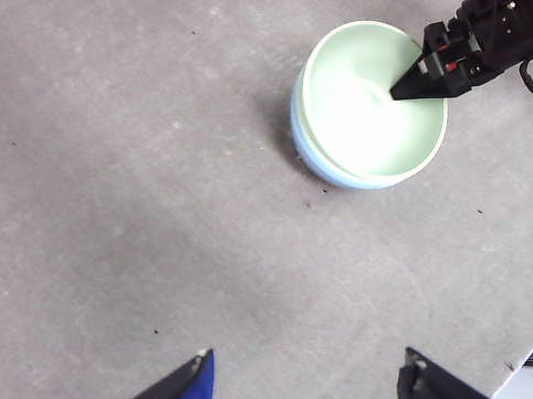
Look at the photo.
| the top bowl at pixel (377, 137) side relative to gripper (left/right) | right |
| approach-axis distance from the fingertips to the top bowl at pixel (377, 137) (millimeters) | 392 |
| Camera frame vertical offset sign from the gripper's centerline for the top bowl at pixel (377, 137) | up |
